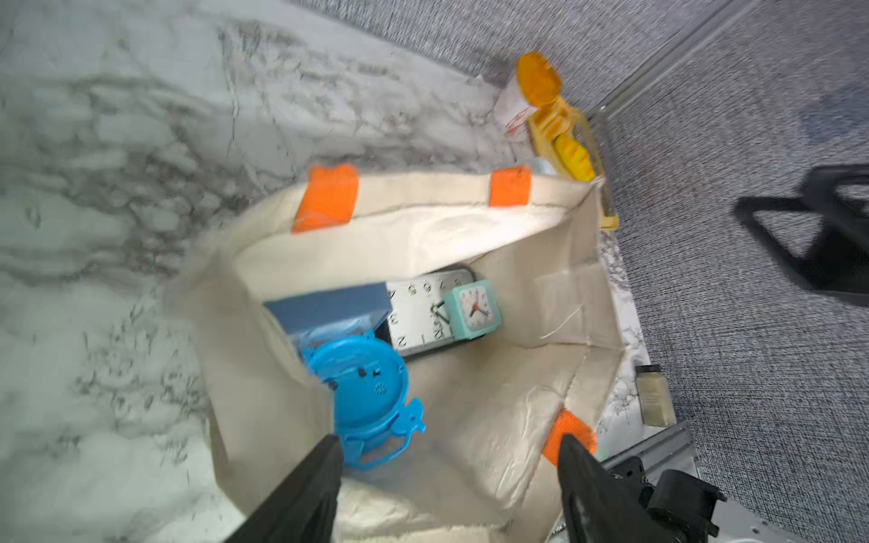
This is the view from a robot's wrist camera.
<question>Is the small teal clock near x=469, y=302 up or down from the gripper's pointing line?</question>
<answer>Down</answer>
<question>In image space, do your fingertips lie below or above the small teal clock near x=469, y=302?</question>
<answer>Below</answer>
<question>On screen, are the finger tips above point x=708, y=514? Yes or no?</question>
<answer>Yes</answer>
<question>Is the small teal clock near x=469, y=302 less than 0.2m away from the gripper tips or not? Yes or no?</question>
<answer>No</answer>
